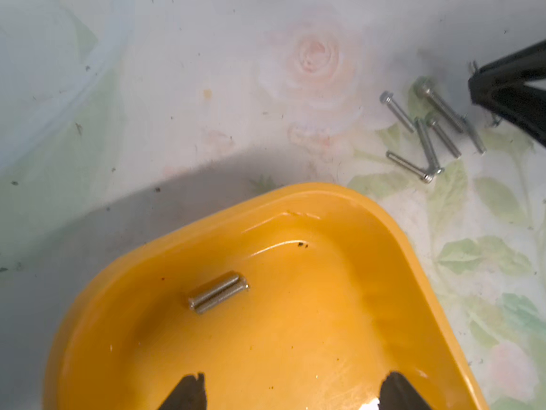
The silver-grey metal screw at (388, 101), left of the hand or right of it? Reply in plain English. With respect to the fingers, the silver-grey metal screw at (388, 101) is located on the right.
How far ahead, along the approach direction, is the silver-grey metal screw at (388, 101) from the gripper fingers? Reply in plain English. Along where the gripper points, the separation between its tips and the silver-grey metal screw at (388, 101) is 7.4 inches.
